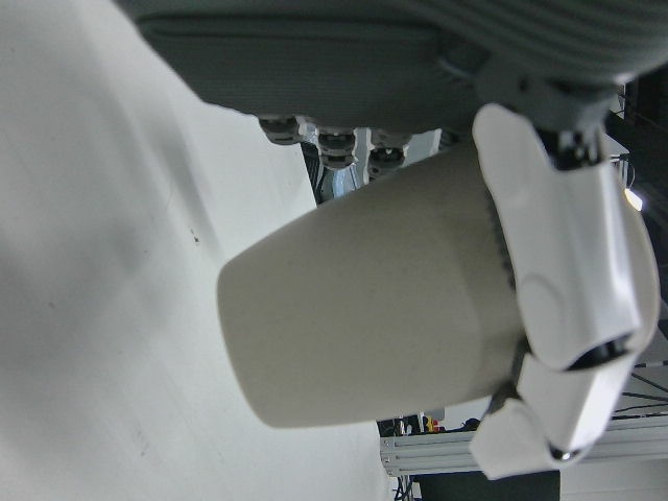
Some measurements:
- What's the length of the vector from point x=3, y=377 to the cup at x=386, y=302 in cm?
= 12.2
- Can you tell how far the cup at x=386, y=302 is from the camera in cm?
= 11.1
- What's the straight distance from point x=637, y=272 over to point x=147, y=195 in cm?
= 21.4
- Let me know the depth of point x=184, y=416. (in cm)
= 24.1
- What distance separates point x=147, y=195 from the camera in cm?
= 24.0
